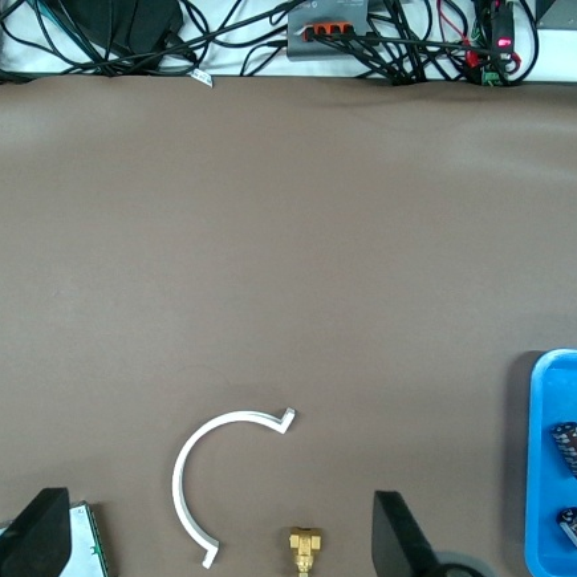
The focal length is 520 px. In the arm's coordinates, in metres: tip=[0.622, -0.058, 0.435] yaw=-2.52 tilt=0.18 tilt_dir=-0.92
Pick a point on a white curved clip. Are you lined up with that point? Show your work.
White curved clip: pixel (239, 417)
Where the gripper would land: (248, 415)
Error right in the image: about -0.010 m
Error up in the image: about -0.002 m
Image right, in the arm's axes = (cos(yaw), sin(yaw)) = (cos(-2.52), sin(-2.52)) = (-0.813, -0.582)
Image up, in the arm's axes = (-sin(yaw), cos(yaw)) = (0.582, -0.813)
Move = error right * image right + error up * image up = -0.010 * (-0.813, -0.582) + (-0.002) * (0.582, -0.813) = (0.007, 0.007) m
Goal = tip + move = (0.622, -0.058) + (0.007, 0.007) = (0.629, -0.051) m
Distance to move = sqrt(0.007^2 + 0.007^2) = 0.010 m
Lined up (within 0.02 m)? 0.010 < 0.02, so yes
